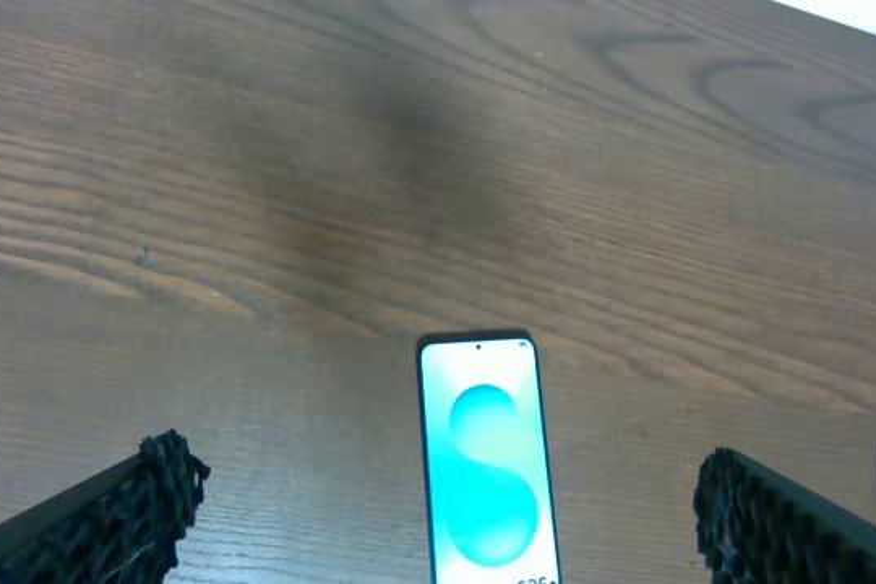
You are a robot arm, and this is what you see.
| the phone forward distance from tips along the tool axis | 17.2 cm. |
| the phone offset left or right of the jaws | Right: 2.2 cm. |
